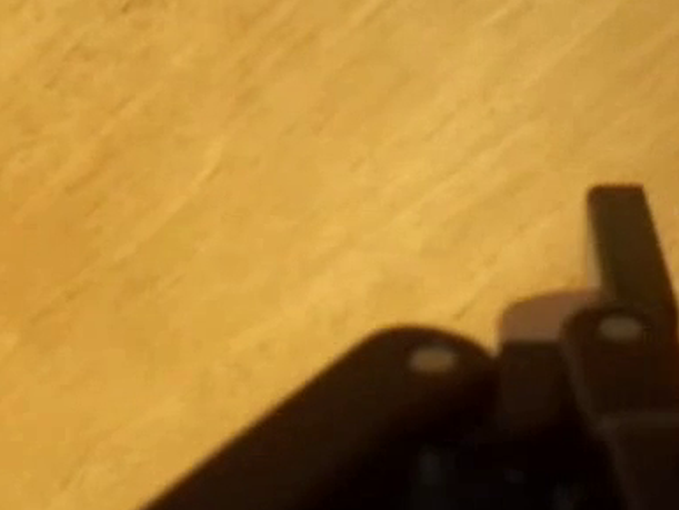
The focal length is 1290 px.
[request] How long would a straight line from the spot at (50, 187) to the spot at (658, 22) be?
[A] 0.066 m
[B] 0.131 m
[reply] B
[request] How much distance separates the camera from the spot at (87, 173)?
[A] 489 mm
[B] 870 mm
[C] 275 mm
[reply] C
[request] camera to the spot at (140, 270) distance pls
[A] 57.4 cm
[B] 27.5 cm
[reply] B
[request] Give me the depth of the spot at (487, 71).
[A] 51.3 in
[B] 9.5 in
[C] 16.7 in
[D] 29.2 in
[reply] B
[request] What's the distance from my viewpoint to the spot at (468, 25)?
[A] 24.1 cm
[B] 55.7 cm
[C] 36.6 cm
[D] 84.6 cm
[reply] A
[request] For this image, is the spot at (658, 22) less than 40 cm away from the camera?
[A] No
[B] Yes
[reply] B
